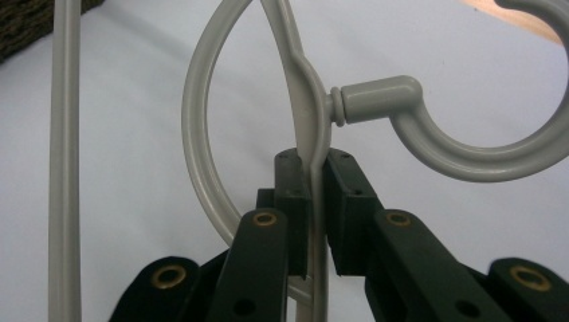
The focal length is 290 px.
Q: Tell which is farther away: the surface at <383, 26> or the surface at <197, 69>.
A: The surface at <383, 26>.
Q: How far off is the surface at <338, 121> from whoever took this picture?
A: 0.092 metres.
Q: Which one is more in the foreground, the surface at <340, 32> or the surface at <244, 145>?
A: The surface at <244, 145>.
